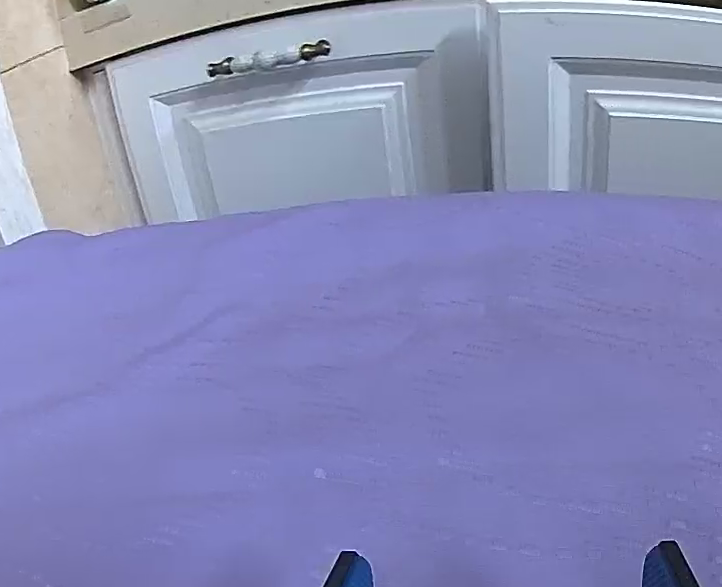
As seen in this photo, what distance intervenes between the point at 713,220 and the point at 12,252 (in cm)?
45.2

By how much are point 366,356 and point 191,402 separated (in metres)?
0.072

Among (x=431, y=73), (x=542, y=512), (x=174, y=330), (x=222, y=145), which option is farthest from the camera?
(x=222, y=145)

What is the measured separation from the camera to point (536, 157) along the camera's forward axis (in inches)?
19.64

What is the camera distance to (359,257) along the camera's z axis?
301 mm

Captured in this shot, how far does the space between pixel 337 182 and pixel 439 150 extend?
10.5cm

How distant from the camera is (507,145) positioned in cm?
50.0

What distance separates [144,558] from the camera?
175 millimetres

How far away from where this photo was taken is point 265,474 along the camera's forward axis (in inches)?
7.70

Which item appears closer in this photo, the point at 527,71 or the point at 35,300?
the point at 35,300

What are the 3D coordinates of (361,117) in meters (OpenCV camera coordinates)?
(-0.005, -0.164, 0.559)

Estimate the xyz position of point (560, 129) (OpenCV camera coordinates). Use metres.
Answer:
(0.159, -0.142, 0.483)

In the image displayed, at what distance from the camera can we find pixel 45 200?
544 millimetres

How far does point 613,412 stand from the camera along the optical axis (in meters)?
0.189

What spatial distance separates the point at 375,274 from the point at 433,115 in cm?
30.5

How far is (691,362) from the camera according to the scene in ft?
0.665

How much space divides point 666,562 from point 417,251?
8.63 inches

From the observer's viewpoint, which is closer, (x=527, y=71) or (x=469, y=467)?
(x=469, y=467)

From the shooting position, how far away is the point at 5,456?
0.760 feet

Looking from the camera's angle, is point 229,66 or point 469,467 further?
point 229,66

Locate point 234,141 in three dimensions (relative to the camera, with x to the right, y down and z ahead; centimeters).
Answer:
(-13.1, -15.4, 59.9)

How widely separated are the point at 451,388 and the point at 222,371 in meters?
0.095

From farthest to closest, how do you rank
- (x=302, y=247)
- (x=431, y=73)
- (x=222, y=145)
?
(x=222, y=145)
(x=431, y=73)
(x=302, y=247)
